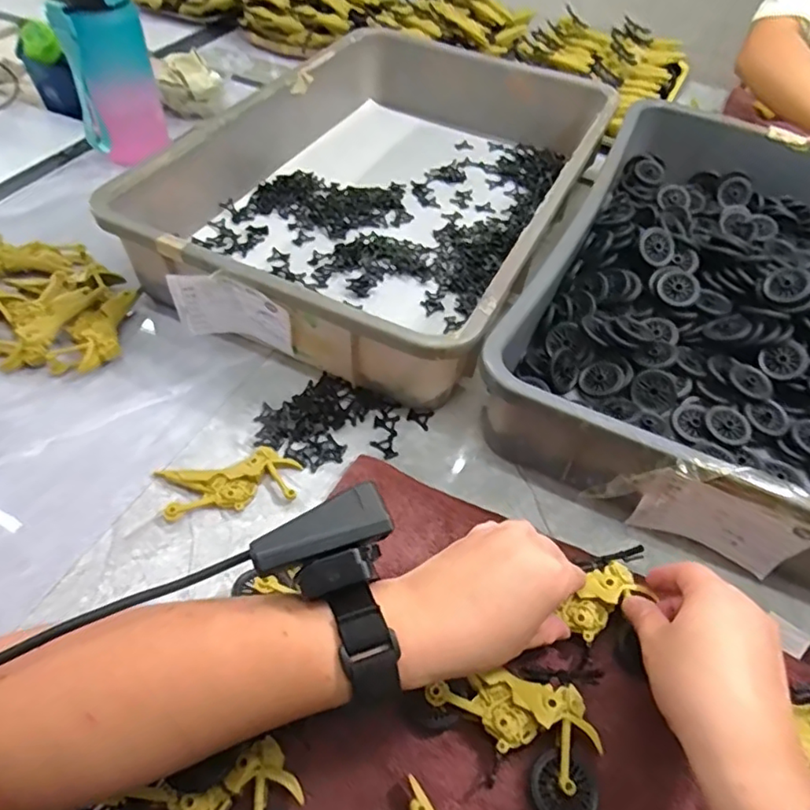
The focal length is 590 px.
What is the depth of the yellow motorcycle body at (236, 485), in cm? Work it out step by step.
Opposite edges: (162, 515), (293, 488)
Physical span ≈ 10.1 cm
Span in the image = √((293 − 162)² + (515 − 488)²) = 134 px
Depth = focal length × physical span / span in the image = 590 × 10.1 / 134 = 44.5 cm
